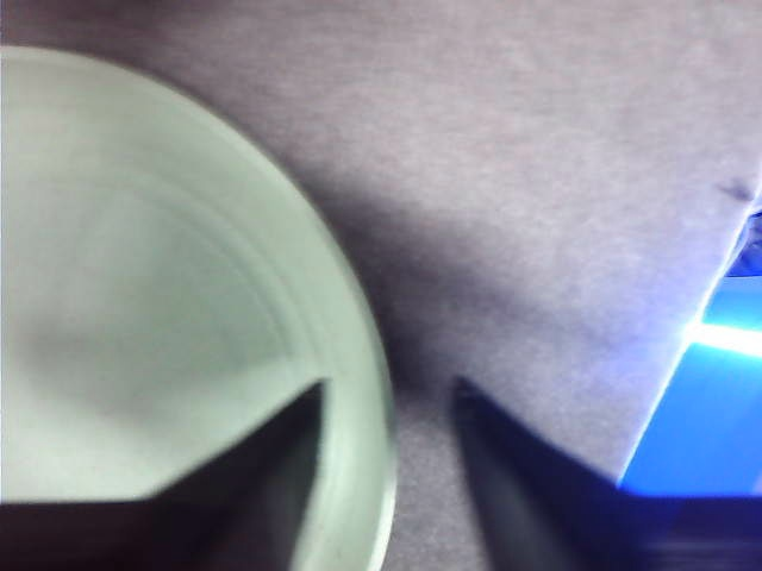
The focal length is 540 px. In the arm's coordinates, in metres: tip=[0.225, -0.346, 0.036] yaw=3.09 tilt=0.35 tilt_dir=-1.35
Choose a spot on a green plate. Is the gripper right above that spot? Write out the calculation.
Green plate: pixel (181, 292)
Going straight down, the gripper lands at: (395, 382)
Offset right in the picture ~ -0.061 m
Offset up in the picture ~ 0.025 m
Picture right, in the arm's axes = (cos(yaw), sin(yaw)) = (cos(3.09), sin(3.09)) = (-0.999, 0.052)
Picture up, in the arm's axes = (-sin(yaw), cos(yaw)) = (-0.052, -0.999)
Move = offset right * picture right + offset up * picture up = -0.061 * (-0.999, 0.052) + 0.025 * (-0.052, -0.999) = (0.060, -0.028) m
Target = tip + move = (0.225, -0.346) + (0.060, -0.028) = (0.285, -0.374) m
Distance to move = sqrt(0.060**2 + (-0.028)**2) = 0.066 m
Lined up (within 0.02 m)? 0.066 >= 0.02, so no
